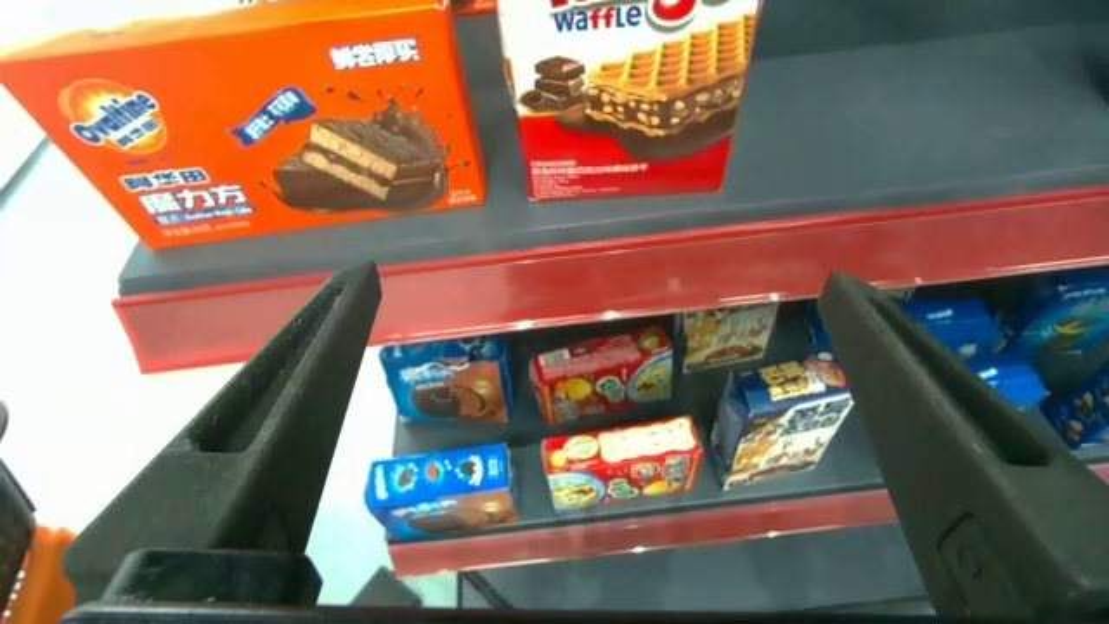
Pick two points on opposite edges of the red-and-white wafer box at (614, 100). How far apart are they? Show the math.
True span ≈ 9.5 cm
Edge pixels: (513, 100), (740, 100)
Span in pixels = 740 - 513 = 227 px
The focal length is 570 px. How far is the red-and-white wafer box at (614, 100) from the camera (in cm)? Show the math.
Depth = focal length · true span / span in pixels = 570 · 9.5 / 227 = 23.9 cm
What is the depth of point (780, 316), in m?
0.67
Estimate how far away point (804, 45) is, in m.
0.36
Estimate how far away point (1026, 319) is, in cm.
60.1
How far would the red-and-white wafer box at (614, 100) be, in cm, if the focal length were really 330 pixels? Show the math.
Depth = focal length · true span / span in pixels = 330 · 9.5 / 227 = 13.8 cm
